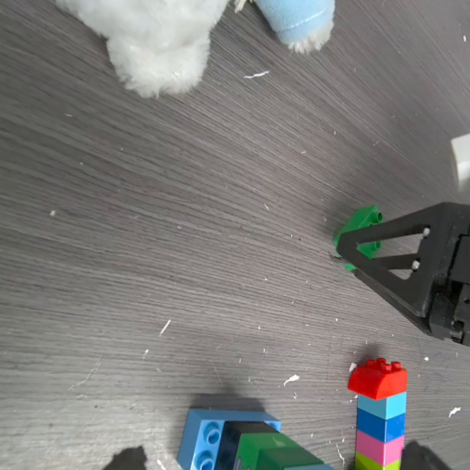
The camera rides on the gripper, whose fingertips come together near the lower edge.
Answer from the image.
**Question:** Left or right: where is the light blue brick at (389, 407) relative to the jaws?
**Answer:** right

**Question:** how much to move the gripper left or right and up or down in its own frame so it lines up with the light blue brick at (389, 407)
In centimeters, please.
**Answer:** 10.6 centimeters to the right, 13.5 centimeters down

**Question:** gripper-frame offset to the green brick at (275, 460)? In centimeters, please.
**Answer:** 0.3 centimeters to the right, 6.3 centimeters down, 4.8 centimeters forward

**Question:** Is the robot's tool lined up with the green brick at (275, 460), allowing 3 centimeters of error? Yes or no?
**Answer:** no

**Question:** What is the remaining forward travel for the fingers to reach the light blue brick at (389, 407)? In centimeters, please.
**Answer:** 14.9 centimeters

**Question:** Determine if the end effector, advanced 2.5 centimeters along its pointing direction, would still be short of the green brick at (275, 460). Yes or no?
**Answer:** yes

